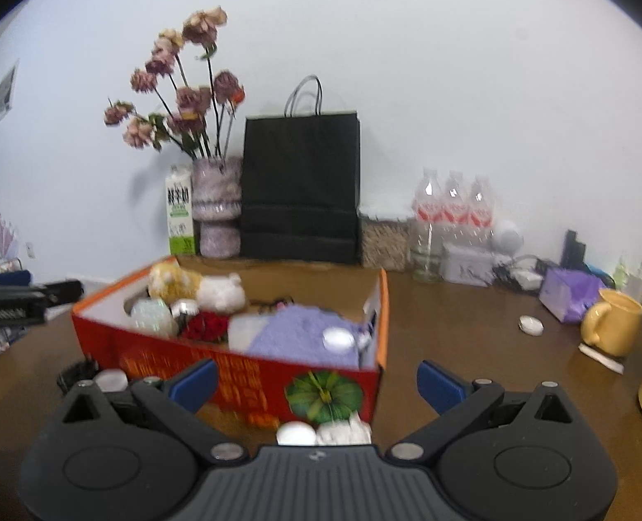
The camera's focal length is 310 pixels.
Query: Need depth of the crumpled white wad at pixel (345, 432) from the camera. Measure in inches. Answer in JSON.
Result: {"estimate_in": 7.8}
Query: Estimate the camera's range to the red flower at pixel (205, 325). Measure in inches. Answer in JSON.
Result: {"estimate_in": 13.1}
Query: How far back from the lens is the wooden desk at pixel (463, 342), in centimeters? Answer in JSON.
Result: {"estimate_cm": 36.4}
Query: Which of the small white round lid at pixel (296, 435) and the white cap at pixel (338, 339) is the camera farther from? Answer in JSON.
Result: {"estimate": "white cap"}
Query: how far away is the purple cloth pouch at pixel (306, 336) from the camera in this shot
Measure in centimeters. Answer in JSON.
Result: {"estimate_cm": 29.6}
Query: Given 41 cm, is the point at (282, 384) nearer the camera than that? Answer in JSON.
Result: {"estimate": true}
